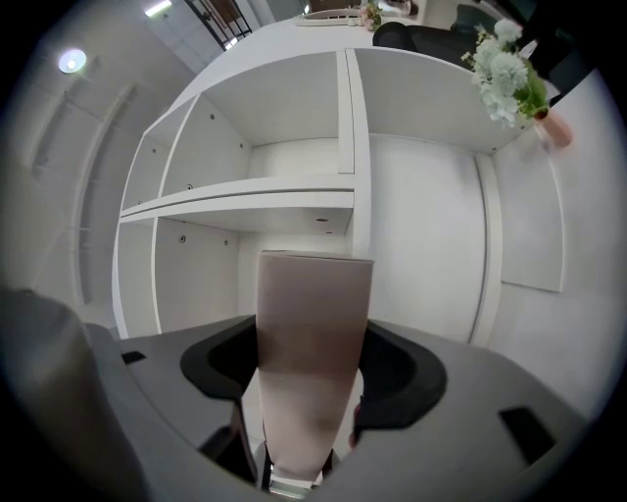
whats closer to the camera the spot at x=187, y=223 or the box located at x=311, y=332 Going with the box located at x=311, y=332.
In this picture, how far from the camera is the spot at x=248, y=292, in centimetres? Looks like 41.1 centimetres.
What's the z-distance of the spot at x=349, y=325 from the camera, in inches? About 2.8 inches from the camera.
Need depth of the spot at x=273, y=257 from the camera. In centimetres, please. 7.2 centimetres from the camera.
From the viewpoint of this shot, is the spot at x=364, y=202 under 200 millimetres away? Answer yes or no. Yes.
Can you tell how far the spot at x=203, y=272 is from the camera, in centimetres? Maybe 29.4 centimetres.
